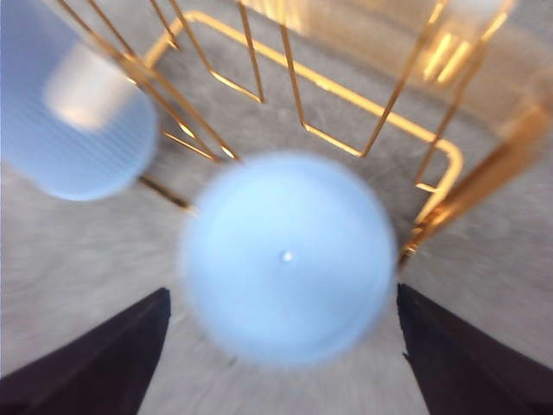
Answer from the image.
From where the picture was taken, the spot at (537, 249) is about twenty-three centimetres away.
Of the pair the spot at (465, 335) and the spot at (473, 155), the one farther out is the spot at (473, 155).
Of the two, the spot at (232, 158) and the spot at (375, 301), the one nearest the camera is the spot at (375, 301).
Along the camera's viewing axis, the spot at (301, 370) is twenty-four centimetres out.
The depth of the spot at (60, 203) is twenty-eight centimetres.
